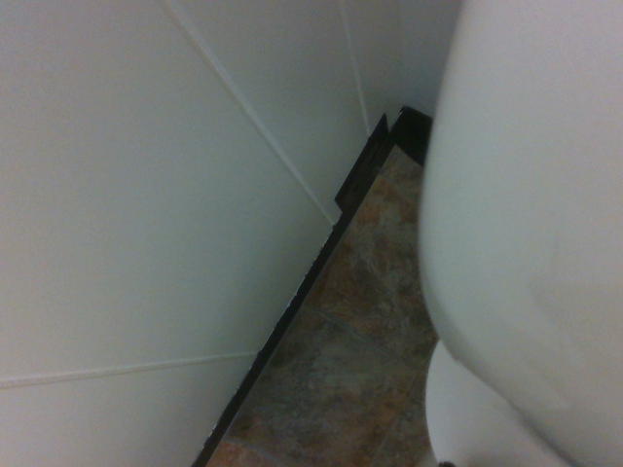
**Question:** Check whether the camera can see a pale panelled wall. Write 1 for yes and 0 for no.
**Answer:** 1

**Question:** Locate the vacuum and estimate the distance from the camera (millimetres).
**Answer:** I don't see any vacuum in this image.

